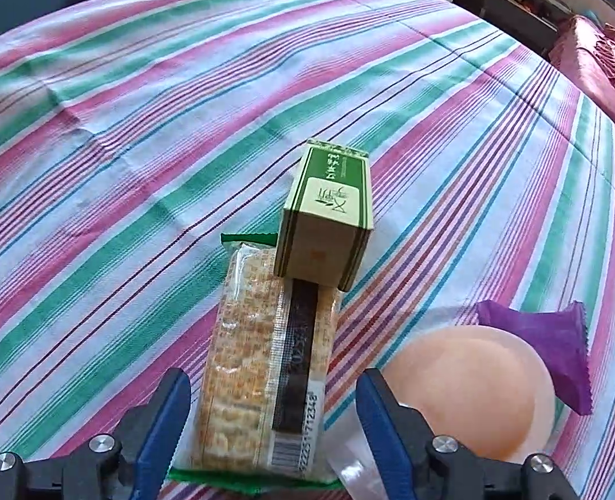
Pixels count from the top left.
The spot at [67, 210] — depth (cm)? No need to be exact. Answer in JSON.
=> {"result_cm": 16}
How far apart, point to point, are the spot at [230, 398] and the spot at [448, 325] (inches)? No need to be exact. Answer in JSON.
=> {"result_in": 4}
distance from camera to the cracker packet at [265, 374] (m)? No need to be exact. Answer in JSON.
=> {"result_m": 0.11}
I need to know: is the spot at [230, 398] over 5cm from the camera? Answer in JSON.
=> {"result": true}
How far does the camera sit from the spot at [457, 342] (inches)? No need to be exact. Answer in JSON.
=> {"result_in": 5}
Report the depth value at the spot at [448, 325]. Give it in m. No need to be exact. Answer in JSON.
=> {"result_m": 0.16}
